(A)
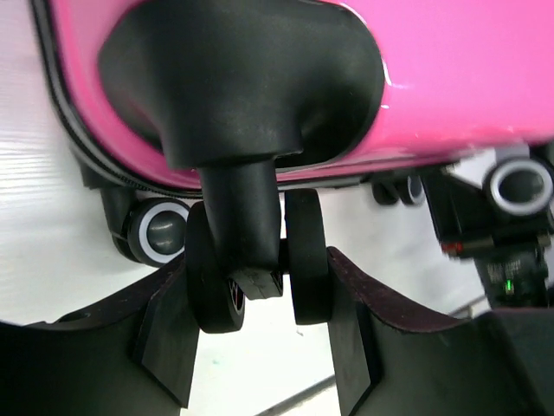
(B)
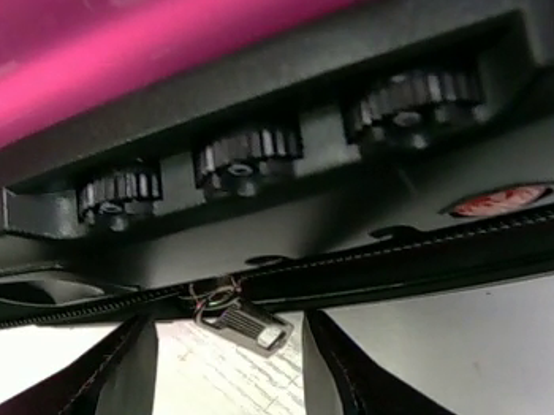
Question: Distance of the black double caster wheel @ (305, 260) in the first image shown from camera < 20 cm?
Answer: yes

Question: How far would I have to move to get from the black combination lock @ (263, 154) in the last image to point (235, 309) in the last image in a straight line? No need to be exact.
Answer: around 9 cm

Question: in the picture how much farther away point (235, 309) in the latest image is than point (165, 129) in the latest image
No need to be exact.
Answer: around 8 cm

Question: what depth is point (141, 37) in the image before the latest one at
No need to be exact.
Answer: around 8 cm

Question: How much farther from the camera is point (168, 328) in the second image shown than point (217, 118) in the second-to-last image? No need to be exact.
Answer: 18 cm

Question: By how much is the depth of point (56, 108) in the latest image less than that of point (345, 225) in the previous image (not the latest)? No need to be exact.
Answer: 36 cm

